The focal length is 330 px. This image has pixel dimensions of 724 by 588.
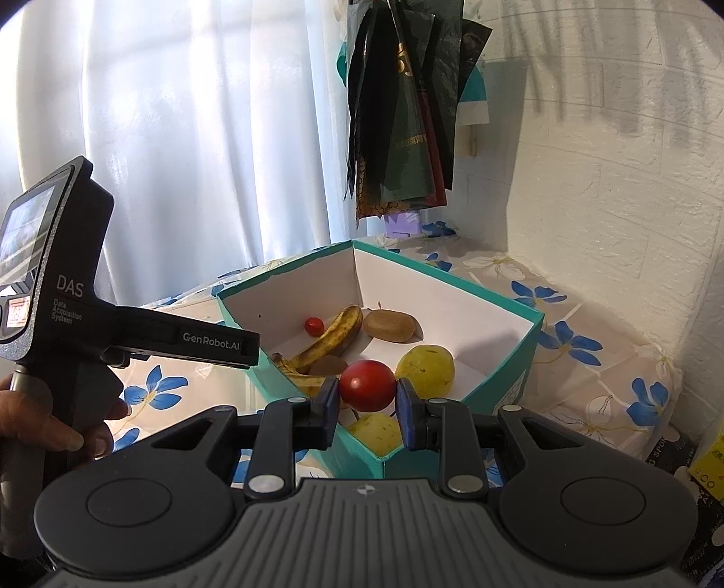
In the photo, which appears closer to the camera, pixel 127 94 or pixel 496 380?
pixel 496 380

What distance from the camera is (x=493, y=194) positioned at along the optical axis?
1.964ft

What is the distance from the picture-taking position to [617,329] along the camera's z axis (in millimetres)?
395

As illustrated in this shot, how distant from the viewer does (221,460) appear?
0.068 m

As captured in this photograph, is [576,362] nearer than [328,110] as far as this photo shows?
Yes

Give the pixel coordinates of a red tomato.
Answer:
(368,386)

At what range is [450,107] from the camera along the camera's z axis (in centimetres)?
41.1

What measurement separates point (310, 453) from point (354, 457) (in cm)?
11.9

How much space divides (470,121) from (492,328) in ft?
1.135

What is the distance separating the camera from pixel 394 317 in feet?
1.414

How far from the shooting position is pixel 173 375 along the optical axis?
0.413 metres

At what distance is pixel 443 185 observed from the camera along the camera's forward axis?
480 mm

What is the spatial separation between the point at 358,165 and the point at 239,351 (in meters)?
0.394

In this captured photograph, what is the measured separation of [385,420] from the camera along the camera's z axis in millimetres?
262

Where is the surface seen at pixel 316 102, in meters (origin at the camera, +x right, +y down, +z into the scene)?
(-0.099, -0.406, 0.587)

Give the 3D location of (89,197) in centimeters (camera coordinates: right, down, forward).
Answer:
(-11.6, -4.5, 10.2)

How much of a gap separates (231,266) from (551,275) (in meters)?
0.644

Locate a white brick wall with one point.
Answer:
(611, 181)

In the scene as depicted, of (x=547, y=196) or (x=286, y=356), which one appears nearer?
(x=286, y=356)
